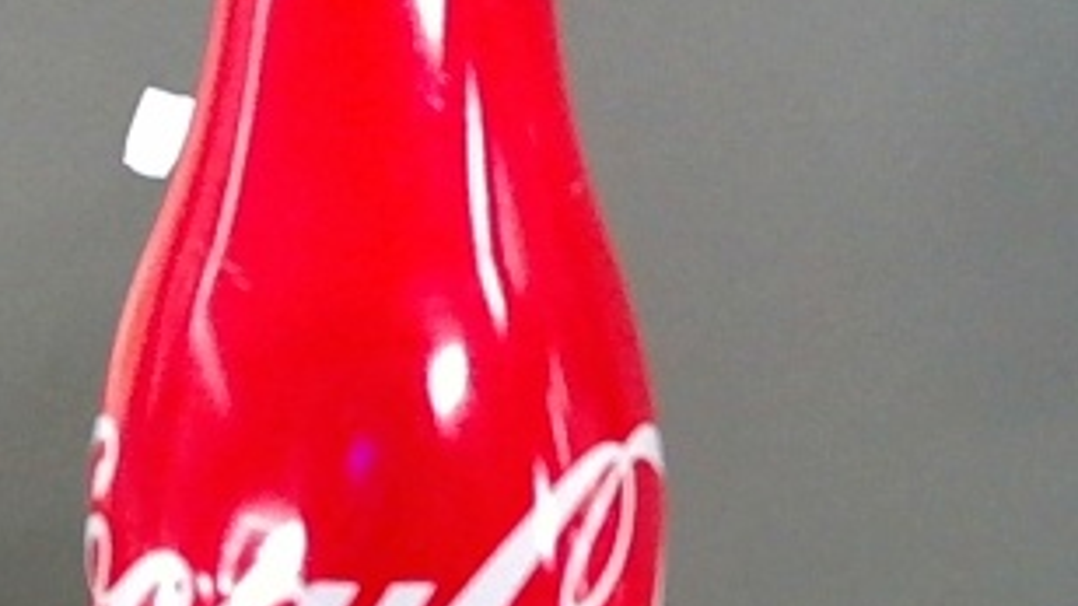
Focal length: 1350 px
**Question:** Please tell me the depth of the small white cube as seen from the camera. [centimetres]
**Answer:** 46.1 cm

